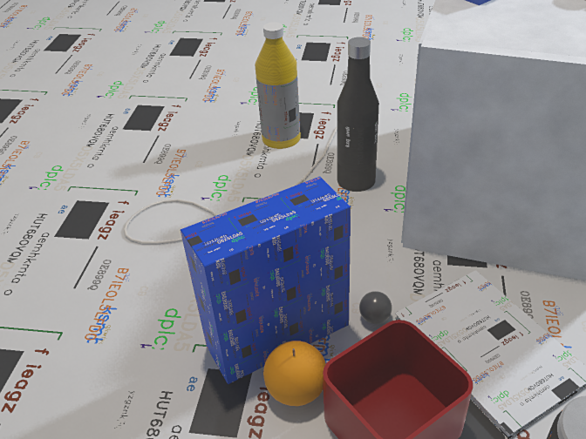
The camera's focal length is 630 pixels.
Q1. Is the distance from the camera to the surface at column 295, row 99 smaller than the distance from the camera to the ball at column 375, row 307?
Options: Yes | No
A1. No

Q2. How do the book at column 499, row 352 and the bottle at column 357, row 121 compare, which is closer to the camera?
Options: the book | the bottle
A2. the book

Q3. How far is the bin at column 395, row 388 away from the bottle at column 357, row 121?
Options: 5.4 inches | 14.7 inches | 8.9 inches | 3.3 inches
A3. 14.7 inches

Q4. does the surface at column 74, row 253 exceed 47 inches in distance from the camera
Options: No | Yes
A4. No

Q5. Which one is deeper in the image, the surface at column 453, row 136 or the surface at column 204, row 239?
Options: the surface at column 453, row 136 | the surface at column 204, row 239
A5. the surface at column 453, row 136

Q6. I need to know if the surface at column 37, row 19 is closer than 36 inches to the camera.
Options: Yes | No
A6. No

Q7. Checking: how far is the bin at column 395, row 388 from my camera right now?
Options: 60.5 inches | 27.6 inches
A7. 27.6 inches

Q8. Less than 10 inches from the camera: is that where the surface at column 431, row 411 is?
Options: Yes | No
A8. No

